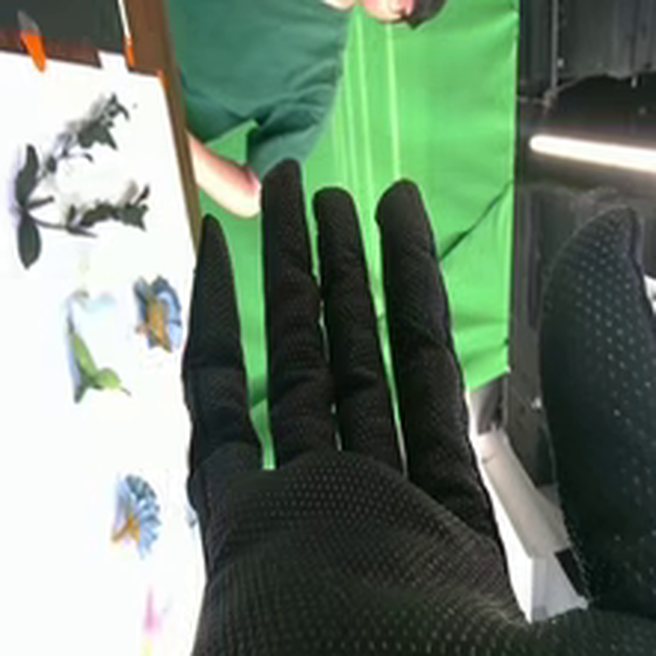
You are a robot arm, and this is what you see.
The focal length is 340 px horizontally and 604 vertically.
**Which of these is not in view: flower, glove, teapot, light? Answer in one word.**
Teapot

**What's the distance between the green leaf at (96, 372) and point (535, 396), in centimeters? No need to be exact. Answer in JSON.**
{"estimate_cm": 318}

**Is point (520, 517) further away from the camera than the green leaf at (96, 372)? Answer in JSON.**
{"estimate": true}

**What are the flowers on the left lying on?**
They are lying on a bright white surface.

**what's the gap in depth from point (108, 25) to point (241, 233)
Give it in centimeters. No need to be exact. Answer in JSON.**
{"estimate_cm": 103}

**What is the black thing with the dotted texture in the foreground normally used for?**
Covering and protecting a hand

